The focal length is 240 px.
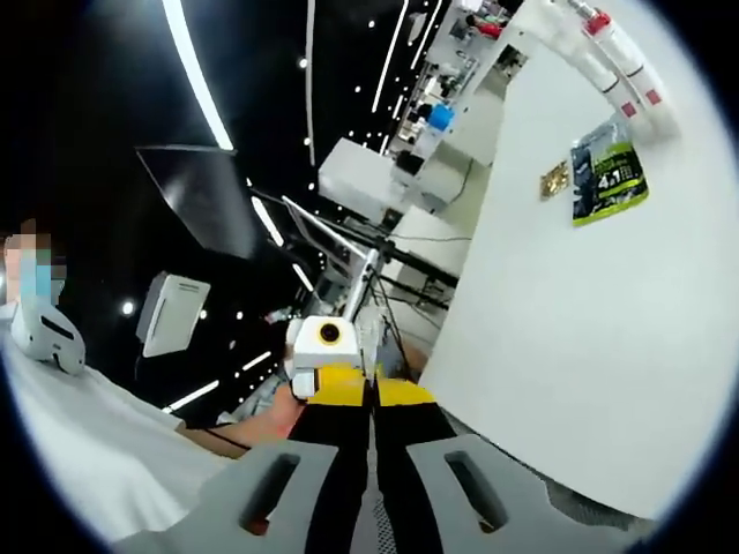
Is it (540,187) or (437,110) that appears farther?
(437,110)

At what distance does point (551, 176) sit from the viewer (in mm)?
286

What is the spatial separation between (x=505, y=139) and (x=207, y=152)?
0.75 meters

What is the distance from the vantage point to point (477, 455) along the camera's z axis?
0.160 feet

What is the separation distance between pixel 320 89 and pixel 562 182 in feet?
13.44

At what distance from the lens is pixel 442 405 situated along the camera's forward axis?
0.32 m

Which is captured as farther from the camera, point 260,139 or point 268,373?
point 268,373

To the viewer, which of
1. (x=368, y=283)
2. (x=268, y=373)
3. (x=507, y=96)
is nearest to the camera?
(x=368, y=283)

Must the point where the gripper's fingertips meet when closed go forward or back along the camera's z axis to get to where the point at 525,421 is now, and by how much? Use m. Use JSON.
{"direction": "forward", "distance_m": 0.039}

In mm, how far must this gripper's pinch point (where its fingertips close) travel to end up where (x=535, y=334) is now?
194

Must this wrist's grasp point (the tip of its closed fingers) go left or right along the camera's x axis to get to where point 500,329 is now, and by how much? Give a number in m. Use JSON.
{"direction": "right", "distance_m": 0.161}

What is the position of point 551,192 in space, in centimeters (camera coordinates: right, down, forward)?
(27.0, -12.0, 27.9)

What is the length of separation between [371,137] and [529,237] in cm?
605.4

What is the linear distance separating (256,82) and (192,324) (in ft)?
9.61

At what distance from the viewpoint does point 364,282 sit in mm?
508

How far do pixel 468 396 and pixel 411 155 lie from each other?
377.4cm

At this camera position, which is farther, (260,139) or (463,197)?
(463,197)

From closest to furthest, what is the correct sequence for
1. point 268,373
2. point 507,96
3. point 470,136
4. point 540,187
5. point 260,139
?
1. point 540,187
2. point 507,96
3. point 470,136
4. point 260,139
5. point 268,373

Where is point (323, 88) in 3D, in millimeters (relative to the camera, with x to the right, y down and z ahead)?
(-769, -2987, 3087)

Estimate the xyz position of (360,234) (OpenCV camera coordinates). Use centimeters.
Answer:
(-3.1, -11.2, 72.2)

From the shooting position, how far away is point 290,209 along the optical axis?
1.875ft

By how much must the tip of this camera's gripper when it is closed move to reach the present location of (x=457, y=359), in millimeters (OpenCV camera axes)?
(126, 83, 226)

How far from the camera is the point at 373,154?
466.4 cm

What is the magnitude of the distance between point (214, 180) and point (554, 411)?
708 millimetres

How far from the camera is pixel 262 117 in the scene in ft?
8.01

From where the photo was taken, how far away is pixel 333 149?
4.67m

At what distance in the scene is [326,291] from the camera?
15.939ft
